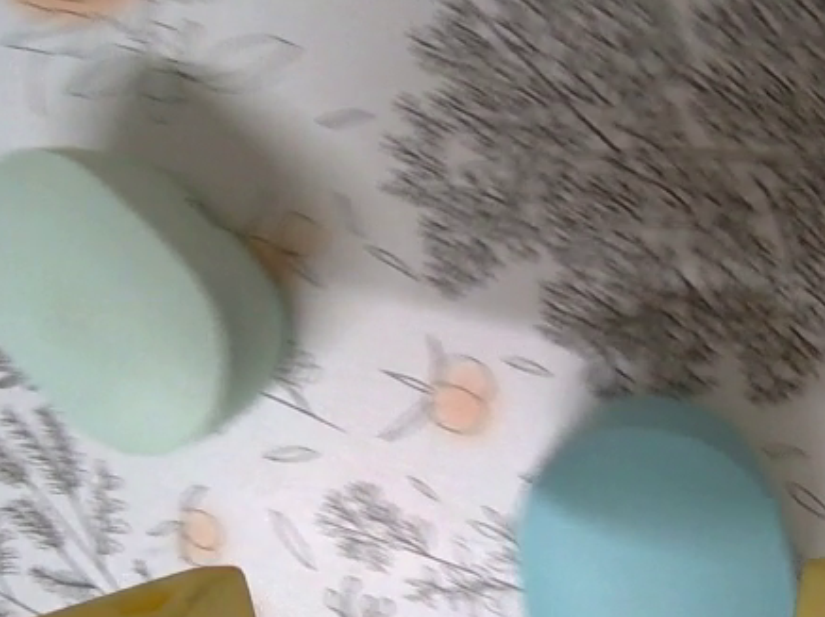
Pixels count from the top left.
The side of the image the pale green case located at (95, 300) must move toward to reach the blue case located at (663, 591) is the right.
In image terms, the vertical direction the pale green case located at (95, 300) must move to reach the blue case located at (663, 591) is down.
